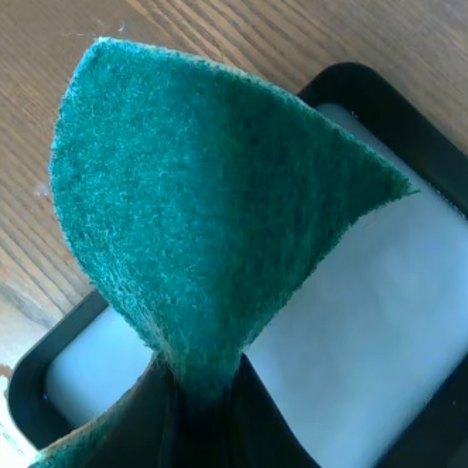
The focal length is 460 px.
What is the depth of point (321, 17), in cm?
31.1
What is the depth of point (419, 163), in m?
0.280
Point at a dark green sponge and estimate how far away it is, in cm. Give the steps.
Position in the image: (215, 184)
Endpoints: (95, 284), (279, 88)
Size in the image = √((279 - 95)² + (284 - 88)²) = 269 px
Physical size ≈ 4.9 cm
Distance from the camera = focal length × physical size / size in the image = 460 × 4.9 / 269 = 8.4 cm
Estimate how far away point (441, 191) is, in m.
0.284
